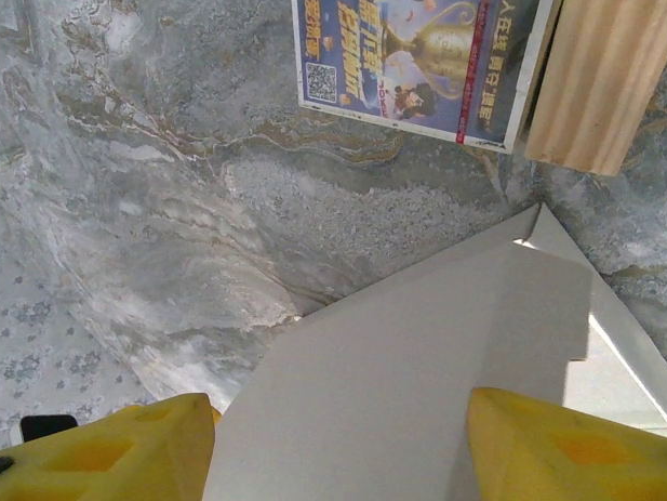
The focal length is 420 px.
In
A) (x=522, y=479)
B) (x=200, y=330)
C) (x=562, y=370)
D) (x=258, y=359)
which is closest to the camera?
(x=522, y=479)

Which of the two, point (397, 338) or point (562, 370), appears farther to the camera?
point (397, 338)

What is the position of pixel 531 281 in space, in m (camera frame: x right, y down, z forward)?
(0.060, 0.010, 0.128)

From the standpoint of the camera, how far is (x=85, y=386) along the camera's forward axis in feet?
2.293

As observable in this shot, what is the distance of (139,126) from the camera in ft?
0.914

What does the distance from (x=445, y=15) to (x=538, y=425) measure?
0.117 m

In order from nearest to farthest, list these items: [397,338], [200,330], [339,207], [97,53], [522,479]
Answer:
[522,479] → [397,338] → [339,207] → [97,53] → [200,330]

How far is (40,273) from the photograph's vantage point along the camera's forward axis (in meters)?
0.628

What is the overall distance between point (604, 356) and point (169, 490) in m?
0.193

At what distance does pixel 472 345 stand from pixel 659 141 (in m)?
0.092

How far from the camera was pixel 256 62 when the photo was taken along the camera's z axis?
199 millimetres

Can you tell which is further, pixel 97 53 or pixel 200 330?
pixel 200 330

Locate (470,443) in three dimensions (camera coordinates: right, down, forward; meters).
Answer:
(0.030, 0.043, 0.093)

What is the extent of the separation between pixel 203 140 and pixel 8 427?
64.6 cm

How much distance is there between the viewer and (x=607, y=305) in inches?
6.51

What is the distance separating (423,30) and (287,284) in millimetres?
198

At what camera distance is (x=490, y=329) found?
118mm

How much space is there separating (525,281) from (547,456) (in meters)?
0.074

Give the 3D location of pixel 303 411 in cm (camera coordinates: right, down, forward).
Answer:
(-1.2, 6.6, 17.1)

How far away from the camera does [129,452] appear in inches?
2.63

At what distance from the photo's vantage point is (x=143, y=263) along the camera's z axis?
0.408m

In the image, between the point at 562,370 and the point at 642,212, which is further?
the point at 642,212

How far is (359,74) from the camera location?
0.155m
